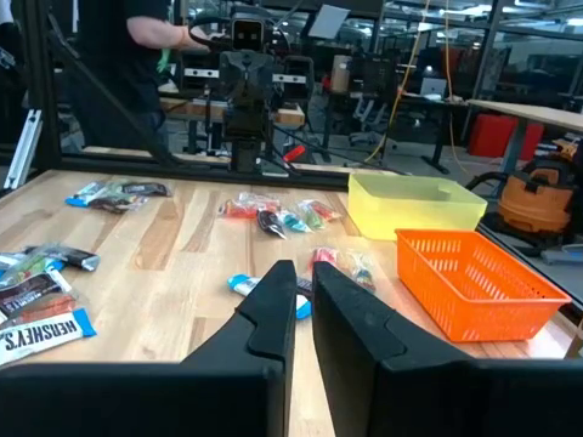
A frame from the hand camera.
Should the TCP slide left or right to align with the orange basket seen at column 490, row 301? Right, as far as I can tell.
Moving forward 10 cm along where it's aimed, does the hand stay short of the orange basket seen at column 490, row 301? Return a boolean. True
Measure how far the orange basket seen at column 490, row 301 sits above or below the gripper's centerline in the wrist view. Go 13.4 cm down.
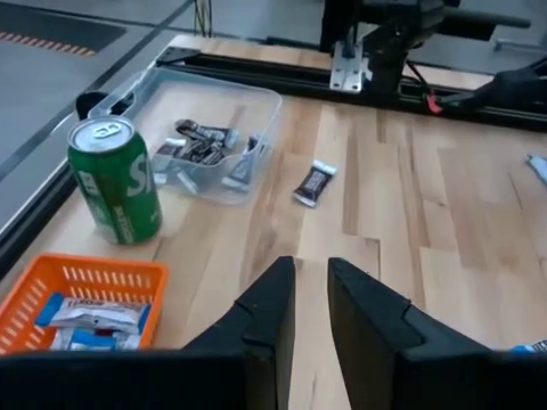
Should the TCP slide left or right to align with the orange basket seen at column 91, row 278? Left, as far as I can tell.
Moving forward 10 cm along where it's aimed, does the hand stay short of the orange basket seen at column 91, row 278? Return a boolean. True
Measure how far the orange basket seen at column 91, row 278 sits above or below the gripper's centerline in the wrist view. Go 10.7 cm down.
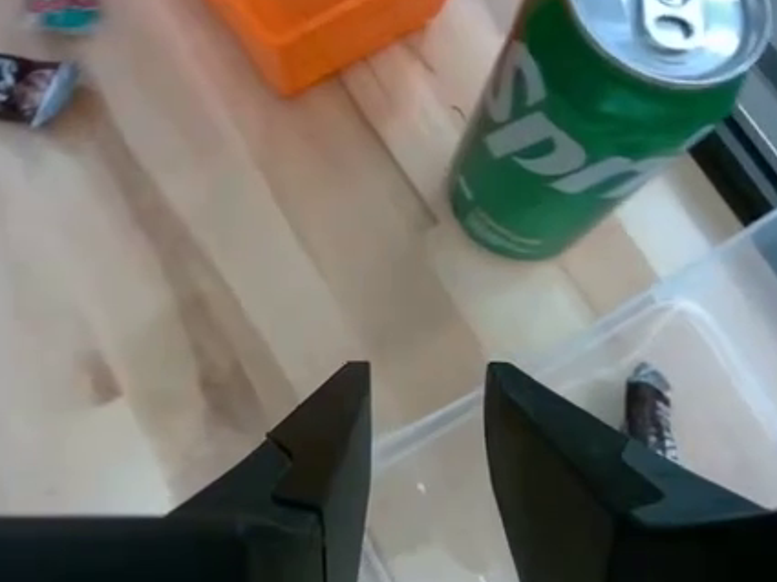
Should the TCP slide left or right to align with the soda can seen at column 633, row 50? Right, as far as I can tell.
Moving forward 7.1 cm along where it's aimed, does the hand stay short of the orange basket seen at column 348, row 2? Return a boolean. True
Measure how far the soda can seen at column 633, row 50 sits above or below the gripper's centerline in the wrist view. Go 6.1 cm up.
